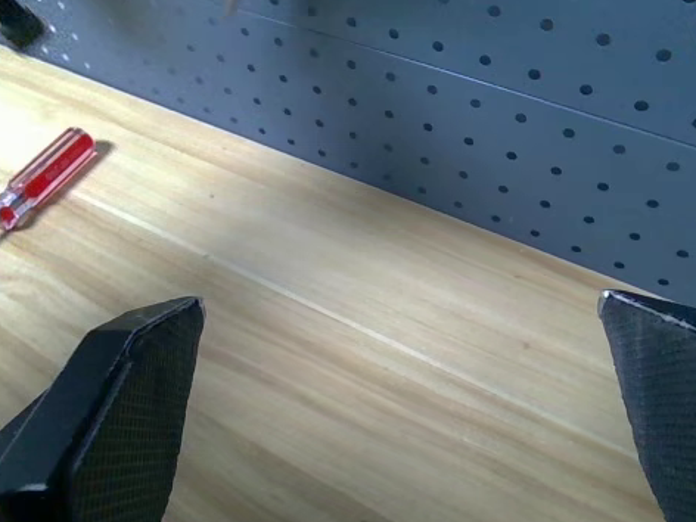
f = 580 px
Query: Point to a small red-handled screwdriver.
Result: (36, 180)
